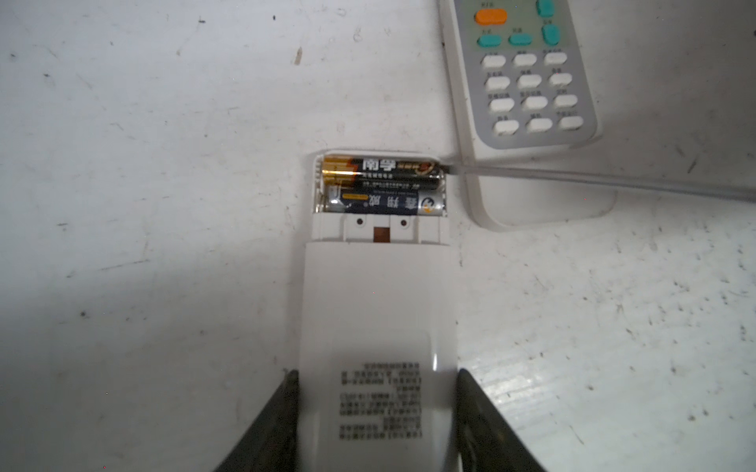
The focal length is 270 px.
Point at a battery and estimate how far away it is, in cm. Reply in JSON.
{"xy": [350, 172], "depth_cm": 9.8}
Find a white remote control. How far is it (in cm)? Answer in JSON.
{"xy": [521, 94], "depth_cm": 10.5}
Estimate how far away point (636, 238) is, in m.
0.12
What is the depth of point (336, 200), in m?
0.10
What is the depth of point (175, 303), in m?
0.10
